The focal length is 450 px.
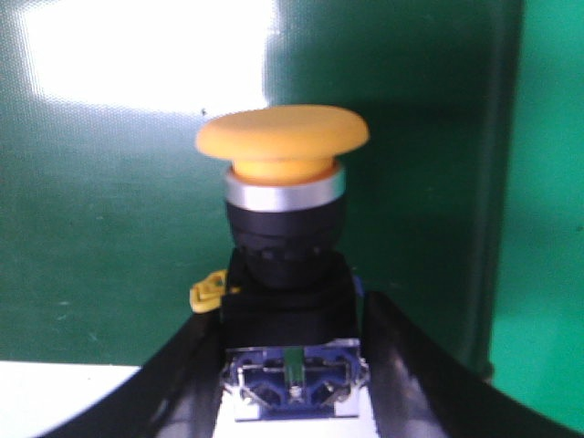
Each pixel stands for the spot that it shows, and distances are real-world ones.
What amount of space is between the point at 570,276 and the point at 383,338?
0.14m

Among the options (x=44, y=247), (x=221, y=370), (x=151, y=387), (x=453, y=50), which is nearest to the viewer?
(x=151, y=387)

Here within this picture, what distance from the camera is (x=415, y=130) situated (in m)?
0.16

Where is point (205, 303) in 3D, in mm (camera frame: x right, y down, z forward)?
(-20, 22, 106)

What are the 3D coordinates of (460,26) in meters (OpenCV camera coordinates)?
(0.057, -0.061, 0.151)

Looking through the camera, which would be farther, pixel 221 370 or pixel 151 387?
pixel 221 370

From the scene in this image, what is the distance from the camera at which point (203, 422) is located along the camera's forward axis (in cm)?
8.9

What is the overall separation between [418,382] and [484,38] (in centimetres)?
12.3

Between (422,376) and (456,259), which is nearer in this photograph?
(422,376)

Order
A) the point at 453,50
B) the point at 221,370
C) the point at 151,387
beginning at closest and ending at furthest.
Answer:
the point at 151,387
the point at 221,370
the point at 453,50

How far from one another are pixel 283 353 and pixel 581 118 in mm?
143

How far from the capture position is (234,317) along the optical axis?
0.10 meters

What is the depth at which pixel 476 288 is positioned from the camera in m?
0.17

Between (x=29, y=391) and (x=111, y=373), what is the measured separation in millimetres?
42

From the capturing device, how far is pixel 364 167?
164 millimetres

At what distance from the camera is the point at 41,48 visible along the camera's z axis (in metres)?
0.16

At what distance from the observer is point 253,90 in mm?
160

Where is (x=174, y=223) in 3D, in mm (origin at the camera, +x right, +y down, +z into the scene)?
(-44, 6, 174)

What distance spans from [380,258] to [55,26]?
5.66 inches

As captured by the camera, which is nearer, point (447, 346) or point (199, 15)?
point (199, 15)

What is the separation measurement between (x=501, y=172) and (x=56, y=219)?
0.558 ft

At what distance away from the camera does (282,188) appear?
0.09 metres

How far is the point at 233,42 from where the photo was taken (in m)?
0.16
